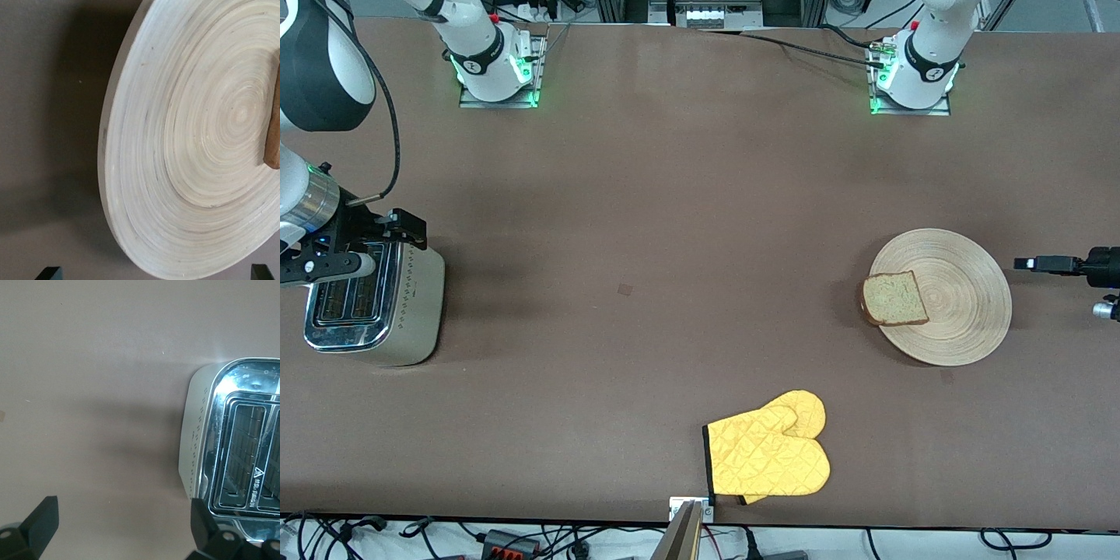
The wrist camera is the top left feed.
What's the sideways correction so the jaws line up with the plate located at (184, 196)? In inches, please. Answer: Best guess: 0.6 inches to the right.
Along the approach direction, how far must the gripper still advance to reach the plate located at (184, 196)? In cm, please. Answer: 10.0 centimetres in the pointing direction.
